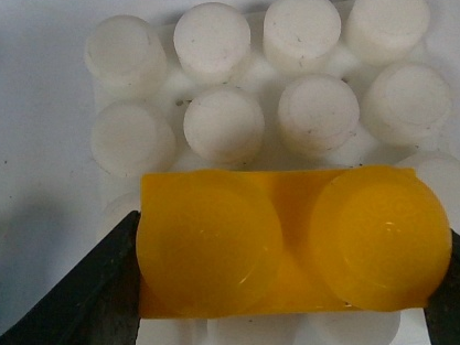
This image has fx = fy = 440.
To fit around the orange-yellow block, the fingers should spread 2.8 centimetres.
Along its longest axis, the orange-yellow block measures 5.5 centimetres.
